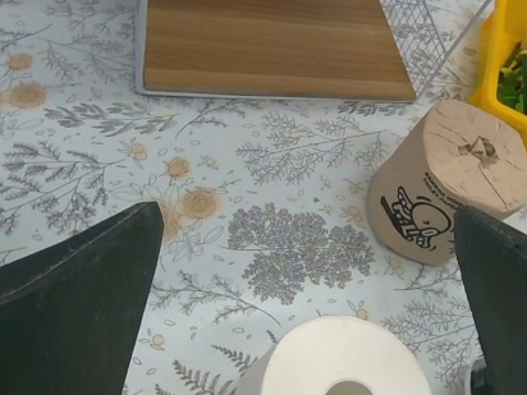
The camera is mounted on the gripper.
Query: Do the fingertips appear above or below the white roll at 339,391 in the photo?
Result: Above
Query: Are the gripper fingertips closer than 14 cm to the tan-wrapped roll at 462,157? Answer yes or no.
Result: No
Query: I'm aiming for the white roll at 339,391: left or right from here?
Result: Right
